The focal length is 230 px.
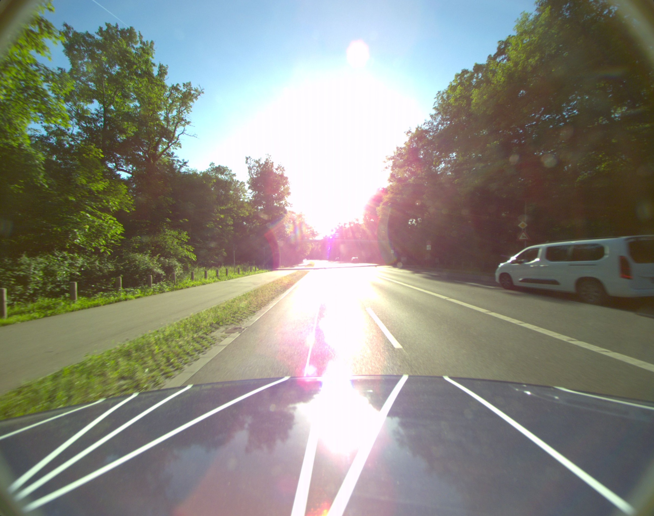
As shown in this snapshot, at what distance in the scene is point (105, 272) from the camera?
32.1 ft

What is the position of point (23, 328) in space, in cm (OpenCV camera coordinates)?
(-771, 172, 580)

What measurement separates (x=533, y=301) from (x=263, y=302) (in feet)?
30.7

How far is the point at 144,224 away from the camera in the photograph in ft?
51.6

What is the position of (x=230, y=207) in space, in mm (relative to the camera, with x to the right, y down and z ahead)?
(-20831, -11241, 48933)

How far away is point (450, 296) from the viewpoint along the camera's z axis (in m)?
9.09

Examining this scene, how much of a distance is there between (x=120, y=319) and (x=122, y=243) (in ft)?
27.4

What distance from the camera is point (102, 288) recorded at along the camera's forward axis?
939cm

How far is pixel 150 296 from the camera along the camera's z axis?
10369mm

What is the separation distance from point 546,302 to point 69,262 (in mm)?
17241

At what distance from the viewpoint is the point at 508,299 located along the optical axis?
8035 millimetres

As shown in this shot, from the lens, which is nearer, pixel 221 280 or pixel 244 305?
pixel 244 305

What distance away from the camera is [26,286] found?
22.9 feet

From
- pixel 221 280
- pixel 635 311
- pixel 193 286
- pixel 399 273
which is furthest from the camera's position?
pixel 399 273

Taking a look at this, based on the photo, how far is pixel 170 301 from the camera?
9466 mm

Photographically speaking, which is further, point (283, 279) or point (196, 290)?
point (283, 279)

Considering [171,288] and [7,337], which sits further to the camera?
[171,288]

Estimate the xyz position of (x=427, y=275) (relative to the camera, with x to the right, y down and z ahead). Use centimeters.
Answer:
(804, 119, 1861)

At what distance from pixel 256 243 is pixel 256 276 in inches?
1254

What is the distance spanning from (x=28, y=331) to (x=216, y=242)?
790 inches

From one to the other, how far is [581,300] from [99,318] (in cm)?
1416

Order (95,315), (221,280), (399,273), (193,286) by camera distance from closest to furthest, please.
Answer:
(95,315)
(193,286)
(221,280)
(399,273)

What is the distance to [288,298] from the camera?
32.1 ft
